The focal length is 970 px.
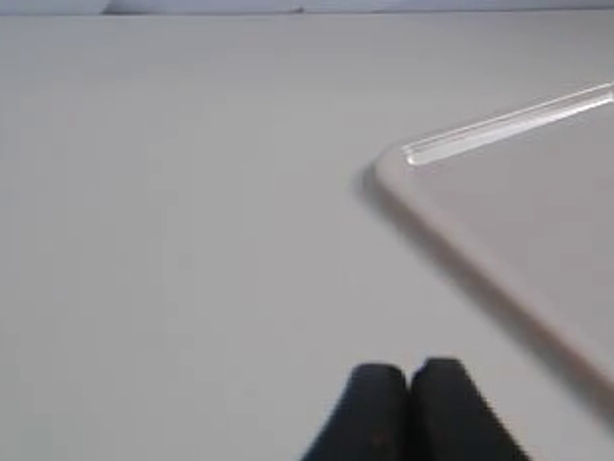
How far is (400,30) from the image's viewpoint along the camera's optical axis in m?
0.650

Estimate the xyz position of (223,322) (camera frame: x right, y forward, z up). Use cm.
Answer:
(-3.4, 41.3, -3.8)

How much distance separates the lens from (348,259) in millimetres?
444

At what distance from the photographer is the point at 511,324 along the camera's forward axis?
0.402 metres

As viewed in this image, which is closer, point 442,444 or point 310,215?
point 442,444

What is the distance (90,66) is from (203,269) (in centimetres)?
22.8

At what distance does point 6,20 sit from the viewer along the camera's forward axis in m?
0.680

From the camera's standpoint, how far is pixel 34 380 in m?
0.391

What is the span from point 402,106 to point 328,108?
43 mm

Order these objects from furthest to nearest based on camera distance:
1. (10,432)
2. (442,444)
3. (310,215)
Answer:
(310,215)
(10,432)
(442,444)

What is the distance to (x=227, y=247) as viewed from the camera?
0.456 m

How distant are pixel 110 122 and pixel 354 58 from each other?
0.520 ft

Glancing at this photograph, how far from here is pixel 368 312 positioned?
16.24 inches

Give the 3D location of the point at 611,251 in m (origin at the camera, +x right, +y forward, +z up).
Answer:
(0.139, 0.438, -0.010)

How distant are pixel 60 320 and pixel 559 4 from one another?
42.0cm

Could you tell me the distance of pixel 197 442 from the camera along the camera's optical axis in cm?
35.9

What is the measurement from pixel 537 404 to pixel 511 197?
141 millimetres

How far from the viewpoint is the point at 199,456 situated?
354mm

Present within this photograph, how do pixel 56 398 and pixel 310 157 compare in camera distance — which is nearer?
pixel 56 398

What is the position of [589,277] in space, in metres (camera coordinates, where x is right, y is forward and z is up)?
(0.125, 0.424, -0.021)

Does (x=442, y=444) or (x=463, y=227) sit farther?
(x=463, y=227)

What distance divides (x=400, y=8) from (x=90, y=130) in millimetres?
240

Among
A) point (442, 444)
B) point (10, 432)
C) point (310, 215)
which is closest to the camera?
point (442, 444)
